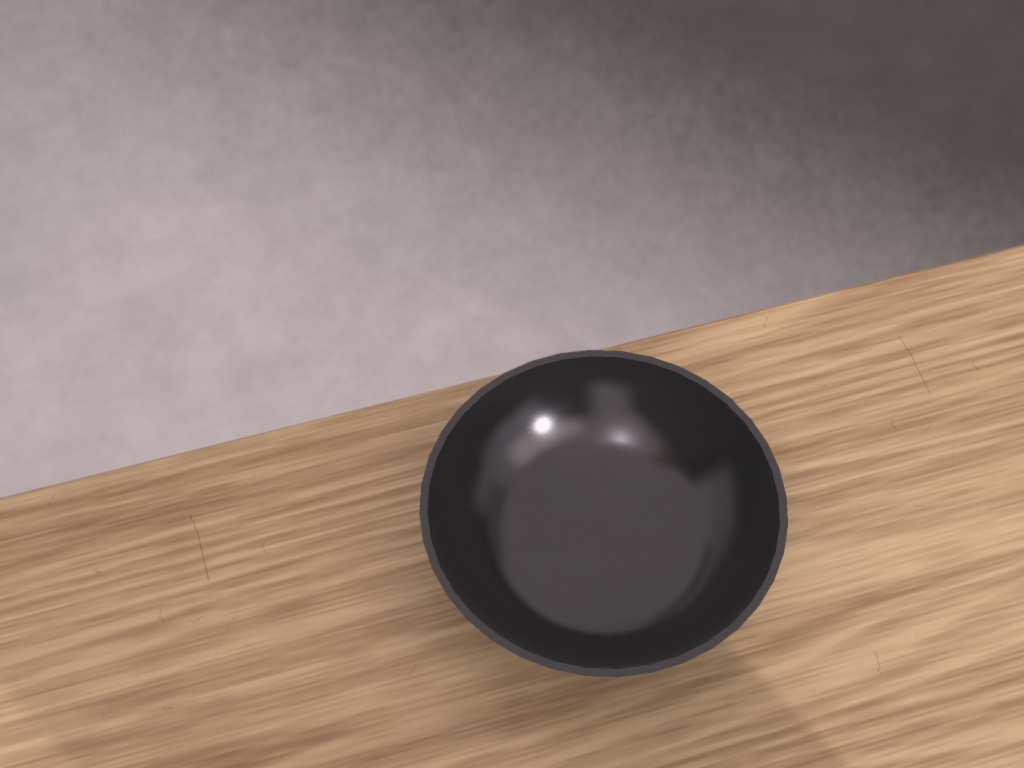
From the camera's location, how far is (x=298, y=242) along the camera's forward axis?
6.298 ft

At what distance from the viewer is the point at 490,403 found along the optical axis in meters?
0.684

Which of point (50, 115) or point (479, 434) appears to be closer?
point (479, 434)

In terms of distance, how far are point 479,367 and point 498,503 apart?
115.1 centimetres

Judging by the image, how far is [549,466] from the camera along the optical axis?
2.295 feet

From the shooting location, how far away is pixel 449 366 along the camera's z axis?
1.838 meters

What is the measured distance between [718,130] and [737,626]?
1432mm

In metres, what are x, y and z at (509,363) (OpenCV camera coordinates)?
(-0.003, -0.021, 1.840)

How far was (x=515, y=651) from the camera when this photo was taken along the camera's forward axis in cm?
62.5

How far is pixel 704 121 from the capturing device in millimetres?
2012

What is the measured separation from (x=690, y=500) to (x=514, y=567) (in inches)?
2.90

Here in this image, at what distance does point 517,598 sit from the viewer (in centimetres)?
66.9

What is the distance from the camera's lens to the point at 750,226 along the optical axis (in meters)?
1.935

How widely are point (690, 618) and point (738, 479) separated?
5.8cm

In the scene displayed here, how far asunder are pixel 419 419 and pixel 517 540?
69mm

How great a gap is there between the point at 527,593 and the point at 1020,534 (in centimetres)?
19.3

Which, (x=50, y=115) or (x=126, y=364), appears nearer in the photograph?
(x=126, y=364)

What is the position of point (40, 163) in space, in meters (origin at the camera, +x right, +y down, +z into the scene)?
(-0.521, -0.244, 1.974)

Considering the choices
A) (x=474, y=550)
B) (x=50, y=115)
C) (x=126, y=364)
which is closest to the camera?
(x=474, y=550)

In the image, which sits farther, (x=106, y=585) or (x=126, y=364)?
(x=126, y=364)

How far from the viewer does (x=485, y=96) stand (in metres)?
2.029

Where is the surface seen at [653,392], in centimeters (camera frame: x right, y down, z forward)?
(5.5, 0.3, 69.4)

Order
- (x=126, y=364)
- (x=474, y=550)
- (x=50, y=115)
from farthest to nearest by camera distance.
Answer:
(x=50, y=115) → (x=126, y=364) → (x=474, y=550)
